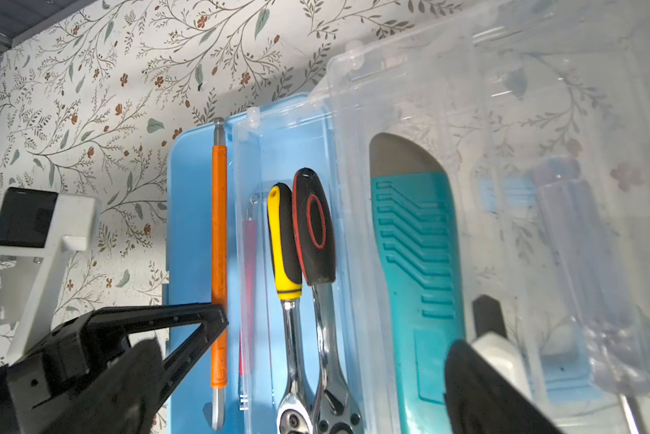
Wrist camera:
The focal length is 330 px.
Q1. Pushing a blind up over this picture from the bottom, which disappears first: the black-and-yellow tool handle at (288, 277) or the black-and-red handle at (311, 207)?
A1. The black-and-yellow tool handle

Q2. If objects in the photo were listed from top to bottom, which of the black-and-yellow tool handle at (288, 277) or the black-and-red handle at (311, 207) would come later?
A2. The black-and-yellow tool handle

